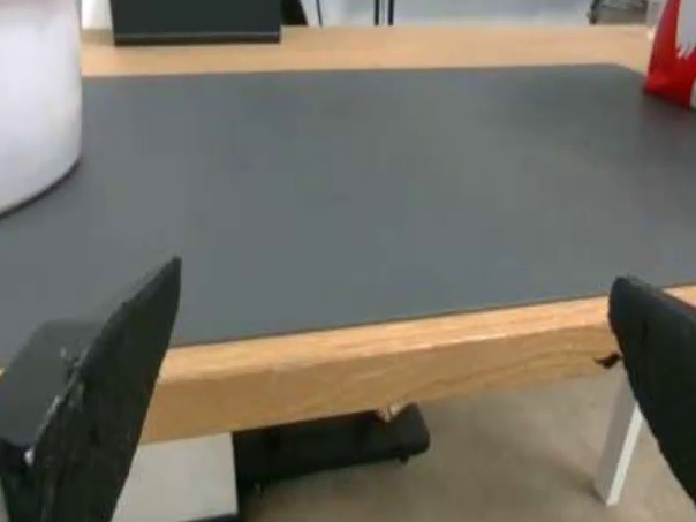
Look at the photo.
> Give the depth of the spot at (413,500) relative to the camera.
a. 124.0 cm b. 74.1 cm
a
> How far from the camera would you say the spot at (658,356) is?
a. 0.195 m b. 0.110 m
b
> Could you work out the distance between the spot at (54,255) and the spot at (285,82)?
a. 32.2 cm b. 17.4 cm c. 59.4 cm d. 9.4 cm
a
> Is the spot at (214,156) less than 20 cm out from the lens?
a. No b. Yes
a
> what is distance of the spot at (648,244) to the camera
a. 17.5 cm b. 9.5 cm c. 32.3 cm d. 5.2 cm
c
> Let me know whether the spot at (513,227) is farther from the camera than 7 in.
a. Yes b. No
a
